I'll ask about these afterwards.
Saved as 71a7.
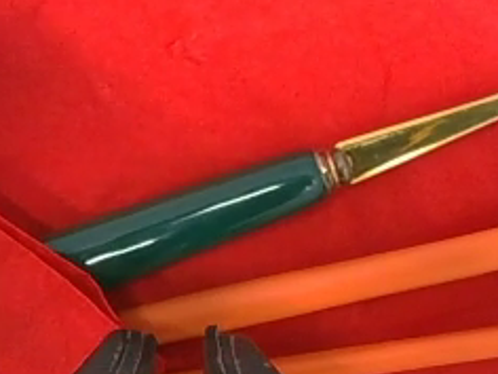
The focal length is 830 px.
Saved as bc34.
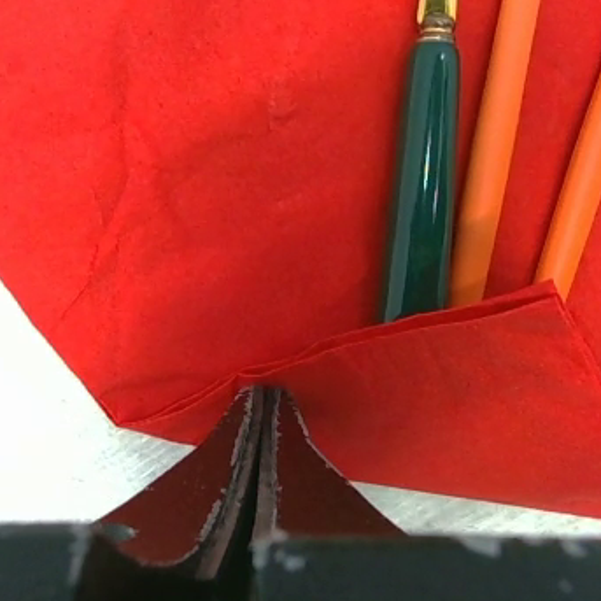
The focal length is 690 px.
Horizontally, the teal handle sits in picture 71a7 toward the left.
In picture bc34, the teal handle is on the right.
